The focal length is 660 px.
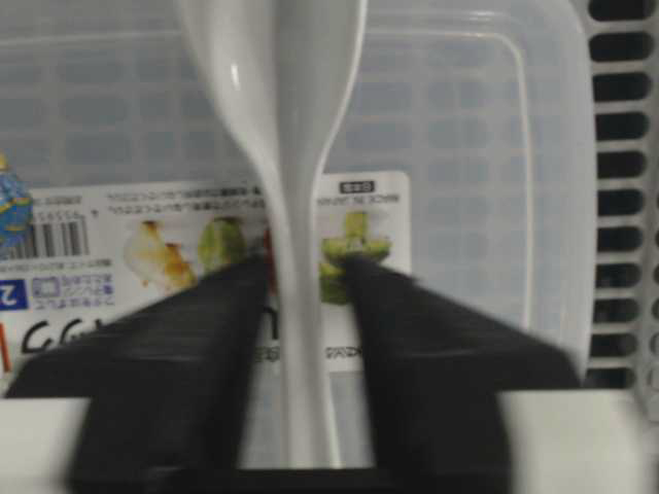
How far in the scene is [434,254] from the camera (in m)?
0.170

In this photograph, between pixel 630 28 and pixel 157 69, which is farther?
pixel 630 28

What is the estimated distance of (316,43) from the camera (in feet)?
0.537

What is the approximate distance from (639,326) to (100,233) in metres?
0.208

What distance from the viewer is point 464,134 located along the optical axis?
0.541 ft

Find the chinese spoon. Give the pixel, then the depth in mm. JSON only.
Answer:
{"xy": [293, 206], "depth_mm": 169}

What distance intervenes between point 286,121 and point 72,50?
0.178 ft

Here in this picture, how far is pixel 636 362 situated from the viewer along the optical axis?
26.2 cm

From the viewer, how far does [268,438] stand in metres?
0.179

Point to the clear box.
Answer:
(463, 154)

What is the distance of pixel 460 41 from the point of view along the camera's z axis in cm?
16.1

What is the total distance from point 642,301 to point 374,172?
151 mm

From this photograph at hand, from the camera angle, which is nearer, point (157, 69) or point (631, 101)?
point (157, 69)

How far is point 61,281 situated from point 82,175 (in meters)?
0.028

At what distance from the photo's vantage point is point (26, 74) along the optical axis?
158 millimetres

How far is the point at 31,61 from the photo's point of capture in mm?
158

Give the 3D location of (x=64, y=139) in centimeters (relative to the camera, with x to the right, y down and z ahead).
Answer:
(-6.2, -2.5, 16.1)

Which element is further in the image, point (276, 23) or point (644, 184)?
point (644, 184)

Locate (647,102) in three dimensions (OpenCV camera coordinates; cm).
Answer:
(12.2, -5.2, 24.1)
